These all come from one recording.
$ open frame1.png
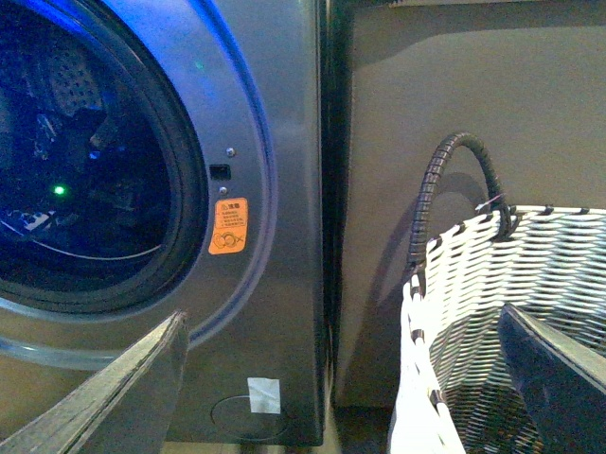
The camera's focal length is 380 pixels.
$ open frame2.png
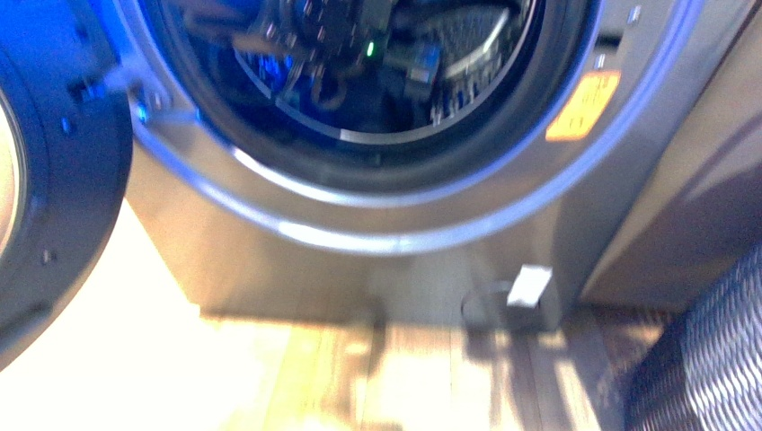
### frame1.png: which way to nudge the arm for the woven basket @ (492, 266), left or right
Right.

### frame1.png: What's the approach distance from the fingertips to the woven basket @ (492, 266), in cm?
21.4 centimetres.

